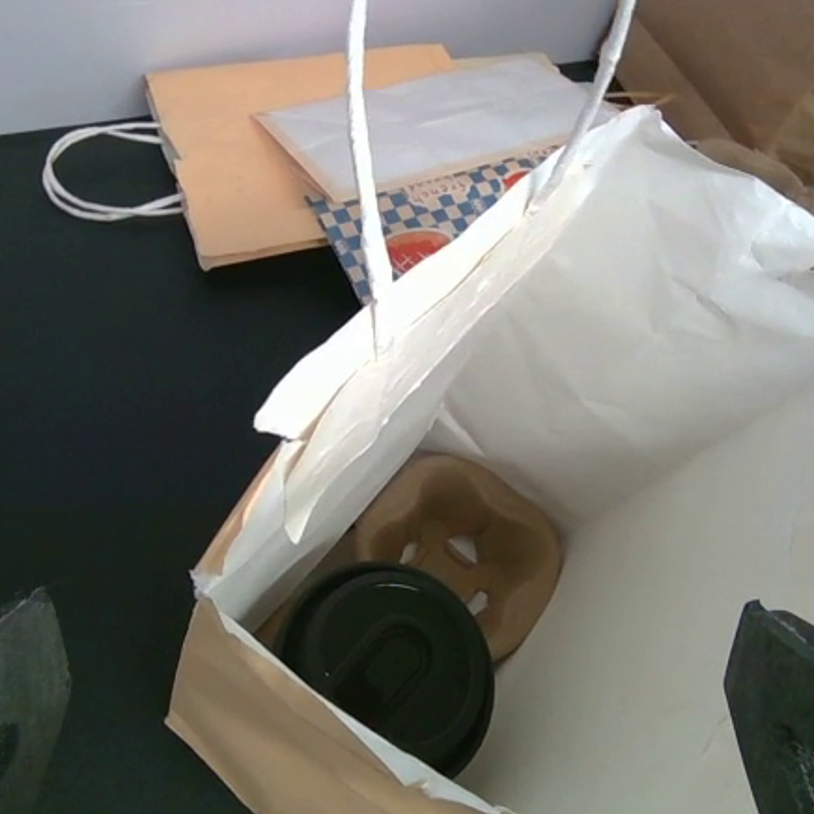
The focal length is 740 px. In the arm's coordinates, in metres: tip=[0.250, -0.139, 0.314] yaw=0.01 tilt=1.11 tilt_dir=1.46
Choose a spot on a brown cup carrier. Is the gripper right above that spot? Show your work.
Brown cup carrier: at (449, 519)
Where the gripper would land: below the picture
Gap right in the picture ≈ 0.091 m
Gap up in the picture ≈ 0.167 m
Picture right, in the arm's axes = (cos(yaw), sin(yaw)) = (cos(0.01), sin(0.01)) = (1.000, 0.010)
Picture up, in the arm's axes = (-sin(yaw), cos(yaw)) = (-0.010, 1.000)
Move = gap right × picture right + gap up × picture up = 0.091 × (1.000, 0.010) + 0.167 × (-0.010, 1.000) = (0.089, 0.168) m
Goal = tip + move = (0.250, -0.139) + (0.089, 0.168) = (0.339, 0.029) m
Distance to move = √(0.089² + 0.168²) = 0.190 m
Lined up (within 0.02 m)? 0.190 ≥ 0.02, so no
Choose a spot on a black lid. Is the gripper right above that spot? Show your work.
Black lid: at (381, 639)
Where the gripper would land: below the picture
Gap right in the picture ≈ 0.033 m
Gap up in the picture ≈ 0.061 m
Picture right, in the arm's axes = (cos(yaw), sin(yaw)) = (cos(0.01), sin(0.01)) = (1.000, 0.010)
Picture up, in the arm's axes = (-sin(yaw), cos(yaw)) = (-0.010, 1.000)
Move = gap right × picture right + gap up × picture up = 0.033 × (1.000, 0.010) + 0.061 × (-0.010, 1.000) = (0.032, 0.061) m
Goal = tip + move = (0.250, -0.139) + (0.032, 0.061) = (0.282, -0.078) m
Distance to move = √(0.032² + 0.061²) = 0.069 m
Lined up (within 0.02 m)? 0.069 ≥ 0.02, so no
